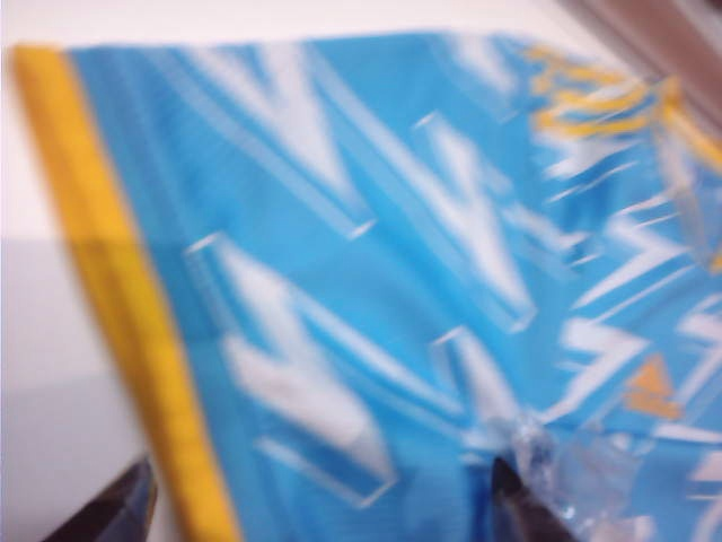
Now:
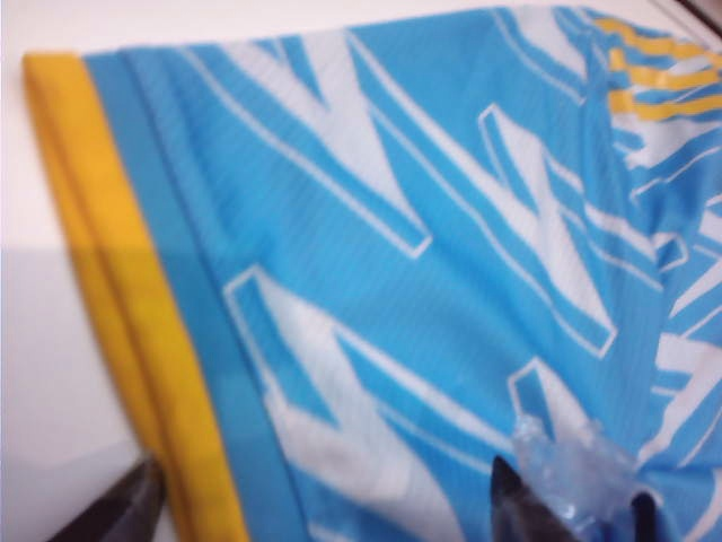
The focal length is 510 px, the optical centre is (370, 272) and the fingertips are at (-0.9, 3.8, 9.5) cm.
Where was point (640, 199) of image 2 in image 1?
[561, 202]
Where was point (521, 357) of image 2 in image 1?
[445, 326]
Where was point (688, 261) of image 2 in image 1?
[601, 258]
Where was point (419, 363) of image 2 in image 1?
[357, 321]
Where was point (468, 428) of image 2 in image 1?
[399, 376]
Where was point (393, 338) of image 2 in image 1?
[334, 300]
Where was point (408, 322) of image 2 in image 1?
[348, 288]
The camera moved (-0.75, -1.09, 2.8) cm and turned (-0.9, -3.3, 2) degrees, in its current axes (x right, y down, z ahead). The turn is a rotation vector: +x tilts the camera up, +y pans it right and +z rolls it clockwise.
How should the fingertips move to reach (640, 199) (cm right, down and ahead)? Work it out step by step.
In image 1: (561, 202)
Lens distortion: small
Corrected for the turn = (561, 202) rotated by (0.9, 3.3, -2) degrees = (593, 185)
Disparity in x = 593 - 640 = -47 px
Pixels from centre = 593 - 370 = 223 px
Depth = (focal length × move right - pixels from centre × move ahead) / disparity = (510 × (-0.75) - 223 × 2.8) / (-47) = (-382.5 - 624.4) / (-47) = -1006.9 / (-47) = 21.4 cm
Right of the camera = (x - centre x) × depth / focal length = (640 - 370) × 21.4 / 510 = 11.3 cm
Down from the camera = (y - centre y) × depth / focal length = (199 - 272) × 21.4 / 510 = -3.1 cm
Offset = (right, down, depth) - fingertips = (11.3, -3.1, 21.4) - (-0.9, 3.8, 9.5) = (12.2, -6.9, 11.9) cm
Is that point where the fingertips would close? no
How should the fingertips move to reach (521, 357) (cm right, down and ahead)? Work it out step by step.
In image 1: (445, 326)
Lens distortion: small
Corrected for the turn = (445, 326) rotated by (0.9, 3.3, -2) degrees = (477, 315)
Disparity in x = 477 - 521 = -44 px
Pixels from centre = 477 - 370 = 107 px
Depth = (focal length × move right - pixels from centre × move ahead) / disparity = (510 × (-0.75) - 107 × 2.8) / (-44) = (-382.5 - 299.6) / (-44) = -682.1 / (-44) = 15.5 cm
Right of the camera = (x - centre x) × depth / focal length = (521 - 370) × 15.5 / 510 = 4.6 cm
Down from the camera = (y - centre y) × depth / focal length = (357 - 272) × 15.5 / 510 = 2.6 cm
Offset = (right, down, depth) - fingertips = (4.6, 2.6, 15.5) - (-0.9, 3.8, 9.5) = (5.5, -1.2, 6.0) cm
Is that point where the fingertips would close? no
